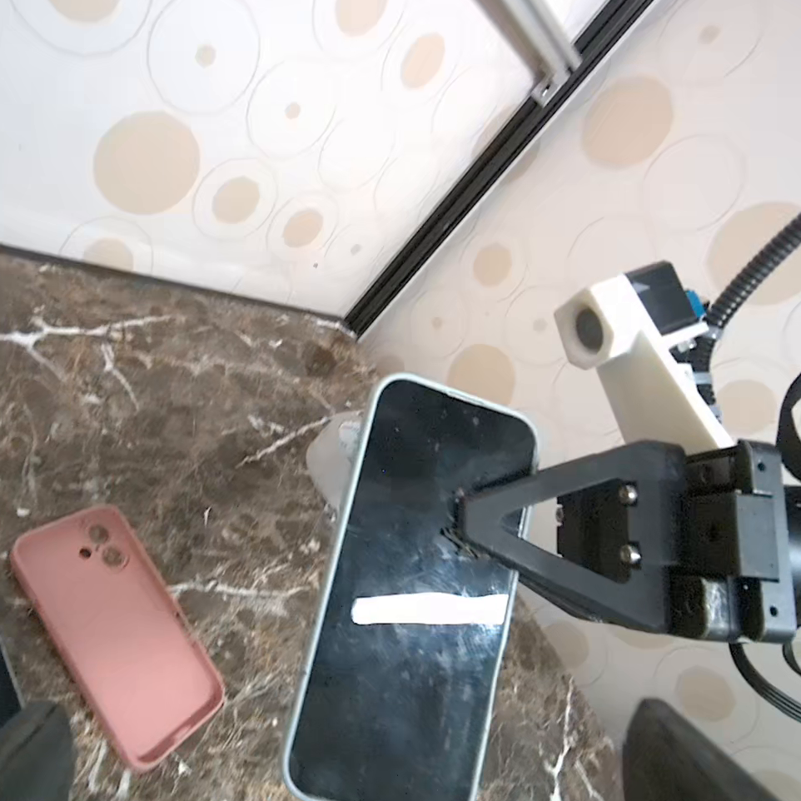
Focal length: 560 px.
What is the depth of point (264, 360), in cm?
64.9
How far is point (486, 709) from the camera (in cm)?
20.9
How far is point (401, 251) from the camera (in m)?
0.863
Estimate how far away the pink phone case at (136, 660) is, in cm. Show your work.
True span ≈ 15.2 cm
Opposite edges: (54, 521), (183, 740)
Span in the image = √((183 − 54)² + (740 − 521)²) = 254 px
Depth = focal length × true span / span in the image = 560 × 15.2 / 254 = 33.5 cm
